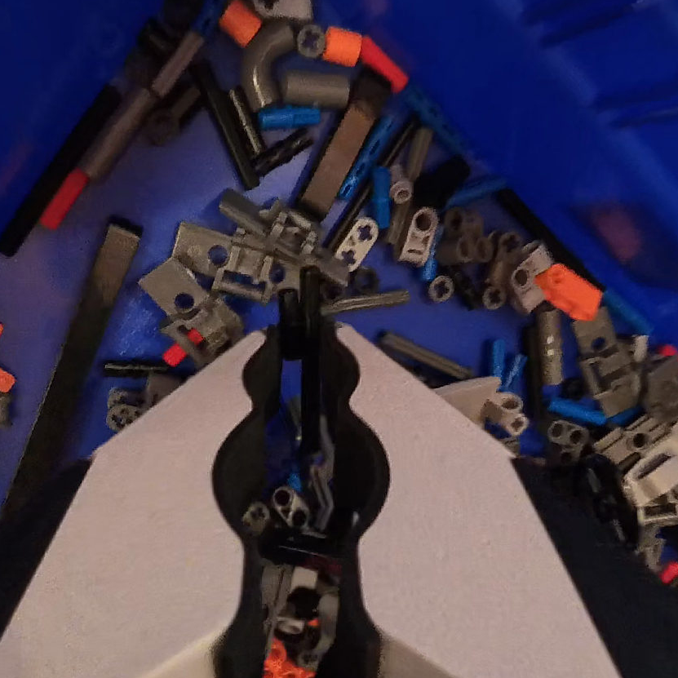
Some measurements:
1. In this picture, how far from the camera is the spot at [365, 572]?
It's roughly 7.5 cm from the lens.
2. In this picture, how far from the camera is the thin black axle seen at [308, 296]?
It's roughly 14.2 cm from the lens.
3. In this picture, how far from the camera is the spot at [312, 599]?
It's roughly 19.0 cm from the lens.
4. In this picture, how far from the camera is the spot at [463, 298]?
It's roughly 19.8 cm from the lens.
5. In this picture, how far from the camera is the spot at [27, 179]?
It's roughly 14.5 cm from the lens.
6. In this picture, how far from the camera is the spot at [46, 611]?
It's roughly 6.8 cm from the lens.
